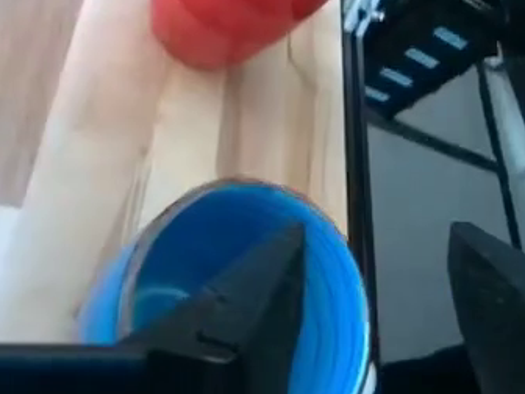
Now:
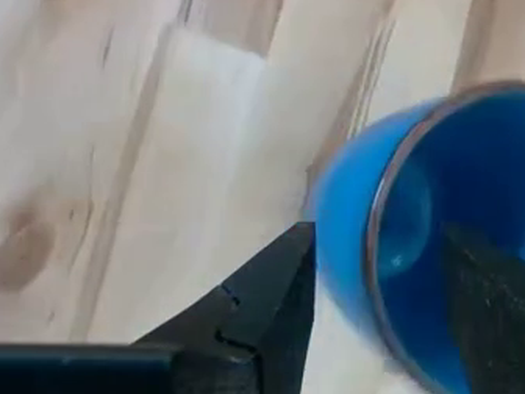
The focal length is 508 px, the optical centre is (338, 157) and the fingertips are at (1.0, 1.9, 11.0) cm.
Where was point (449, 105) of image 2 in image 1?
[183, 200]
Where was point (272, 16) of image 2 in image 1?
[26, 170]
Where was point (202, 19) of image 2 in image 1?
out of view
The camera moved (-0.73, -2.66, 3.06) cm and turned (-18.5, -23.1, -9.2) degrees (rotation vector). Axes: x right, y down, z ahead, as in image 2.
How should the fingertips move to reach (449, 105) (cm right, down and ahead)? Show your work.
In image 1: (183, 200)
Lens distortion: small
With the camera's turn undone = (183, 200) rotated by (18.5, 23.1, 9.2) degrees = (401, 25)
Shift in y = 25 − 105 = -80 px
Pixels from centre = 25 − 157 = -132 px
Depth = (focal length × move down − pixels from centre × move ahead) ÷ shift = (508 × (-2.66) − (-132) × 3.06) ÷ (-80) = (-1351.28 − (-403.92)) ÷ (-80) = -947.36 ÷ (-80) = 11.8 cm
Right of the camera = (x − centre x) × depth ÷ focal length = (449 − 338) × 11.8 ÷ 508 = 2.6 cm
Down from the camera = (y − centre y) × depth ÷ focal length = (105 − 157) × 11.8 ÷ 508 = -1.2 cm
Offset = (right, down, depth) − fingertips = (2.6, -1.2, 11.8) − (1.0, 1.9, 11.0) = (1.6, -3.1, 0.8) cm
Would the fingertips close on that exact spot? no
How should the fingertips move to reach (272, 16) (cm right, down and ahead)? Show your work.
In image 1: (26, 170)
Lens distortion: small
With the camera's turn undone = (26, 170) rotated by (18.5, 23.1, 9.2) degrees = (268, -21)
Shift in y = -21 − 16 = -37 px
Pixels from centre = -21 − 157 = -178 px
Depth = (focal length × move down − pixels from centre × move ahead) ÷ shift = (508 × (-2.66) − (-178) × 3.06) ÷ (-37) = (-1351.28 − (-544.68)) ÷ (-37) = -806.6 ÷ (-37) = 21.8 cm
Right of the camera = (x − centre x) × depth ÷ focal length = (272 − 338) × 21.8 ÷ 508 = -2.8 cm
Down from the camera = (y − centre y) × depth ÷ focal length = (16 − 157) × 21.8 ÷ 508 = -6.1 cm
Offset = (right, down, depth) − fingertips = (-2.8, -6.1, 21.8) − (1.0, 1.9, 11.0) = (-3.8, -8.0, 10.8) cm
Would the fingertips close on that exact spot? no
